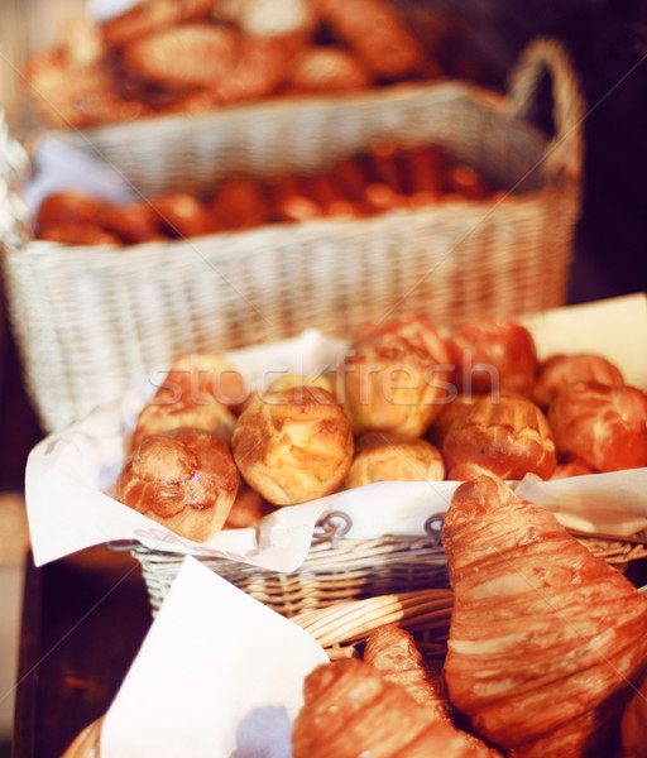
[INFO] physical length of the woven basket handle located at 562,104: 123 mm
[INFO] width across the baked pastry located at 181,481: 66 mm
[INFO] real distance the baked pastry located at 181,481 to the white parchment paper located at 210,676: 107 mm
